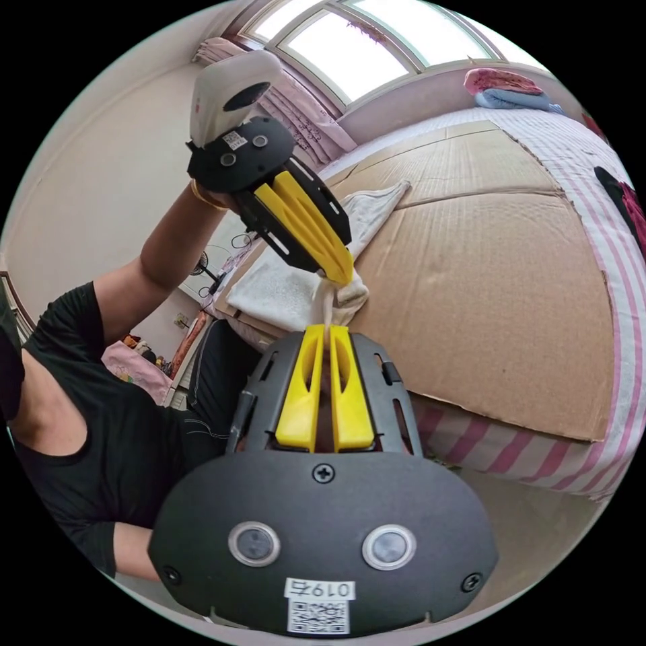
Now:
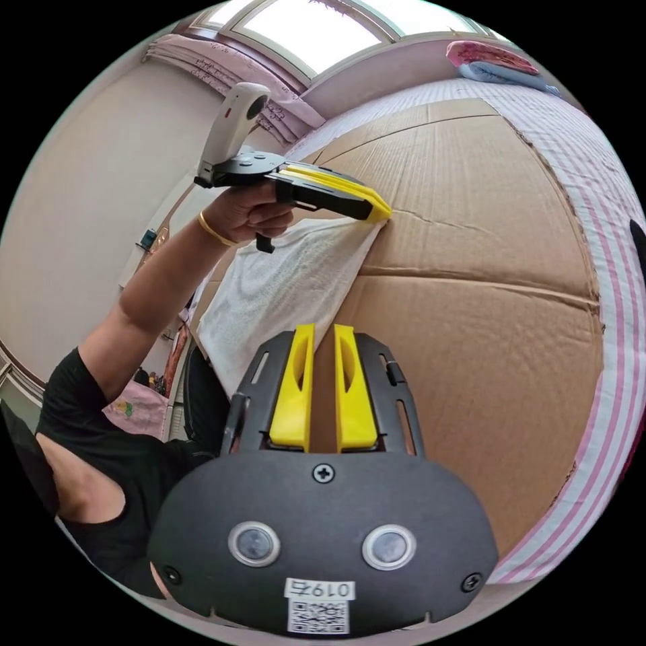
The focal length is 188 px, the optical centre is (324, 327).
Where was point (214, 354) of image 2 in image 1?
[246, 303]
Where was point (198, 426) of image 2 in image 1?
[204, 394]
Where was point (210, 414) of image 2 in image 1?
[220, 382]
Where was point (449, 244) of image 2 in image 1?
[461, 186]
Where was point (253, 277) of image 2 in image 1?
hidden
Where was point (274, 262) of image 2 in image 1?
hidden
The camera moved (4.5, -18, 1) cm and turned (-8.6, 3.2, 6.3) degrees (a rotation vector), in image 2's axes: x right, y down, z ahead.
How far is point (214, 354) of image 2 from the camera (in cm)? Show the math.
Same point in image 1: (246, 303)
Lens distortion: too large to triangulate
Depth ≈ 44.5 cm
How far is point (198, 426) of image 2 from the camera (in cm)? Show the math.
Same point in image 1: (204, 394)
Lens distortion: too large to triangulate
Depth ≈ 56.1 cm
